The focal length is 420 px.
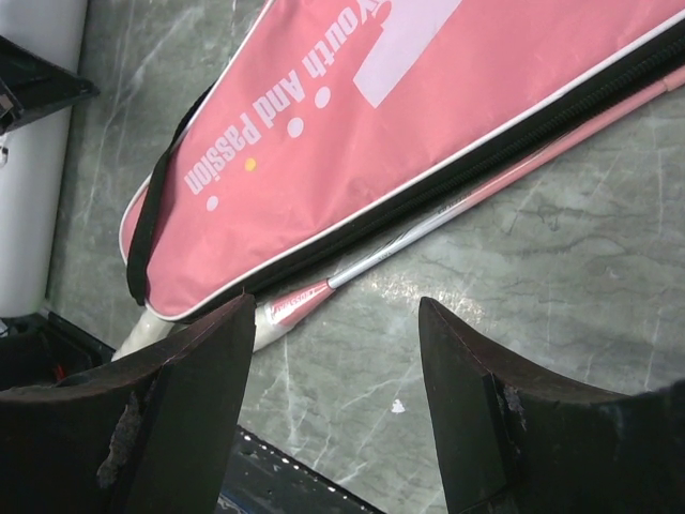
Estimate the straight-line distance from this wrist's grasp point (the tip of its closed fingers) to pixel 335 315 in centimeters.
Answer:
12.3

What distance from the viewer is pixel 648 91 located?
0.535ft

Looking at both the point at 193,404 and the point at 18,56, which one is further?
the point at 18,56

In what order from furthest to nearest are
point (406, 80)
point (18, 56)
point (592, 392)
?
point (18, 56), point (406, 80), point (592, 392)

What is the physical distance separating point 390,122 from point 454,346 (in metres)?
0.133

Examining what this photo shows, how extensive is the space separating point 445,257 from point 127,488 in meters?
0.186

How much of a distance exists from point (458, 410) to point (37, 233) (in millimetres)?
525

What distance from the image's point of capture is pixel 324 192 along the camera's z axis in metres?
0.226

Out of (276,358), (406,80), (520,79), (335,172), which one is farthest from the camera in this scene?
(276,358)

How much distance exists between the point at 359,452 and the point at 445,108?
0.698 ft

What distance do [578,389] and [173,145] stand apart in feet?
0.912

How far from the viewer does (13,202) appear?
43.4 cm

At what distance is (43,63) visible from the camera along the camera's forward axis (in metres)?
0.350

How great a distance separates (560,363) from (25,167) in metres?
0.507

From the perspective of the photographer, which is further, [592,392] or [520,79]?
[520,79]

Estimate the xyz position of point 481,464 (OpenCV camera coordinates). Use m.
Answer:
(0.024, 0.039, 0.077)

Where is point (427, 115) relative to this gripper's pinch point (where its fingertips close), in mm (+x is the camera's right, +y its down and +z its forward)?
(40, -82, 42)

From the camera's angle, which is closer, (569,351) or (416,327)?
(569,351)

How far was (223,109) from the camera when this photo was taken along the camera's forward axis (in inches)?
10.21

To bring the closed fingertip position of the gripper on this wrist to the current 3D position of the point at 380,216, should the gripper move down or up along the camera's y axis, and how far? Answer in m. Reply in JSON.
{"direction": "up", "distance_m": 0.038}

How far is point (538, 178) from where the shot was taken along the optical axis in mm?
200

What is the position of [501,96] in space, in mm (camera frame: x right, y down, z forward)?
(63, -66, 175)

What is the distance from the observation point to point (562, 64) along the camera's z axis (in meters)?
0.162

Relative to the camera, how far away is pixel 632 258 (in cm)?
18.3

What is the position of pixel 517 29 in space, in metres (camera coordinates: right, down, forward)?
(0.067, -0.091, 0.167)

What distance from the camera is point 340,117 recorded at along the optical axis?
0.220m

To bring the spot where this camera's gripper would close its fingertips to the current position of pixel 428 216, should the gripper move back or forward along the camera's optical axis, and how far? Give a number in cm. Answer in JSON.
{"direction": "forward", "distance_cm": 6.9}
